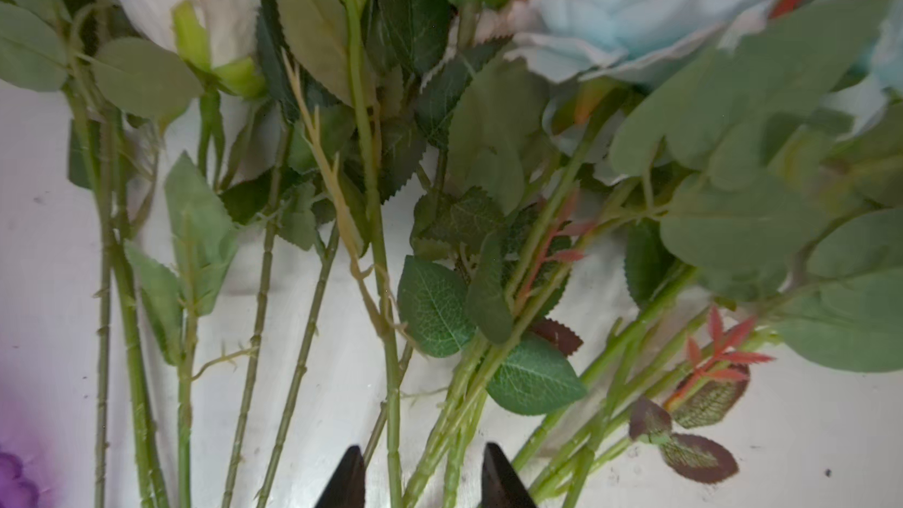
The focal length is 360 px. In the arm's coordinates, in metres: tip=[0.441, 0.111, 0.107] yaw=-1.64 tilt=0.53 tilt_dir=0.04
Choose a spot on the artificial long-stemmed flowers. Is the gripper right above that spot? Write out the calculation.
Artificial long-stemmed flowers: pixel (431, 312)
Going straight down, the gripper lands at: (423, 374)
Offset right in the picture ≈ 0.005 m
Offset up in the picture ≈ 0.032 m
Picture right, in the arm's axes = (cos(yaw), sin(yaw)) = (cos(-1.64), sin(-1.64)) = (-0.069, -0.998)
Picture up, in the arm's axes = (-sin(yaw), cos(yaw)) = (0.998, -0.069)
Move = offset right × picture right + offset up × picture up = 0.005 × (-0.069, -0.998) + 0.032 × (0.998, -0.069) = (0.032, -0.007) m
Target = tip + move = (0.441, 0.111) + (0.032, -0.007) = (0.473, 0.104) m
Length of the move = √(0.032² + (-0.007)²) = 0.033 m
Lined up (within 0.02 m)? 0.033 ≥ 0.02, so no
